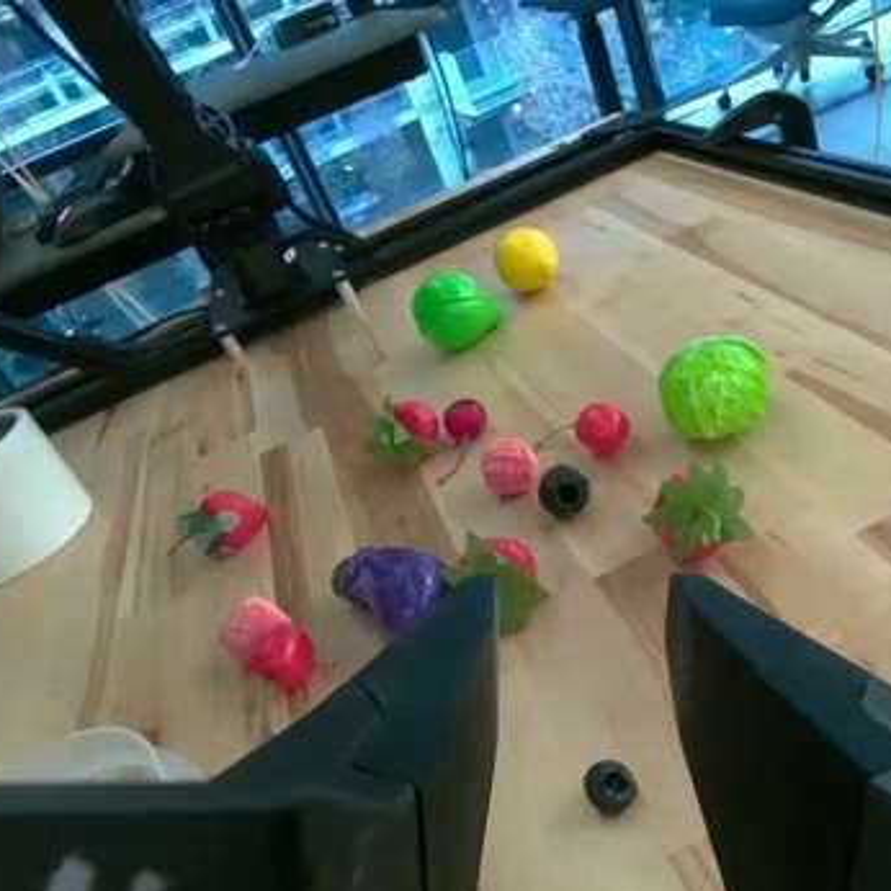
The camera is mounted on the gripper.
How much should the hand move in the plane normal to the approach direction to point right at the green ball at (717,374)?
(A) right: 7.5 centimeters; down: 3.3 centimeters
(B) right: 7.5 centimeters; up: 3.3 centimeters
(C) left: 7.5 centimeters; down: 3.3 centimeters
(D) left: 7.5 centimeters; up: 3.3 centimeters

(A) right: 7.5 centimeters; down: 3.3 centimeters

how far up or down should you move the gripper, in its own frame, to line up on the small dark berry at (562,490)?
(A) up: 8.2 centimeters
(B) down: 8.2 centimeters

(B) down: 8.2 centimeters

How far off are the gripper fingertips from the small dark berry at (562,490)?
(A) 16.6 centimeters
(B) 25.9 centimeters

(B) 25.9 centimeters

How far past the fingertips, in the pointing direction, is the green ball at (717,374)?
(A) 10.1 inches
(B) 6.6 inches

(A) 10.1 inches

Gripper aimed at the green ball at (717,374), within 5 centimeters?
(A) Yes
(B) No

(B) No

